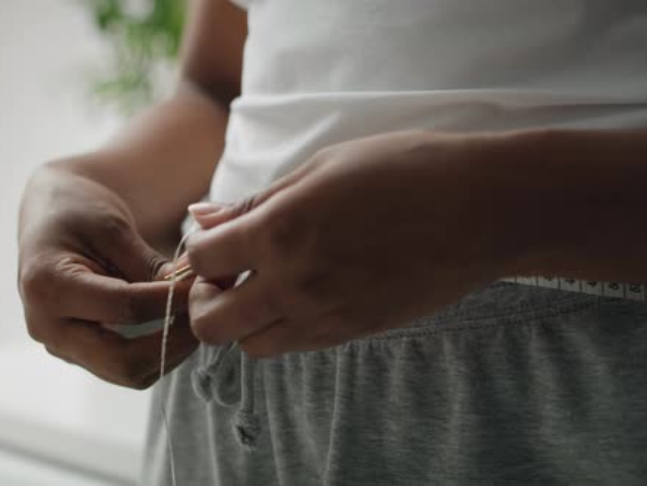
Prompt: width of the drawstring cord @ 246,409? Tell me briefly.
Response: Best guess: 0.6 cm.

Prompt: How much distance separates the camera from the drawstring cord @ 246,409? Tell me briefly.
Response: About 59.3 cm from the camera.

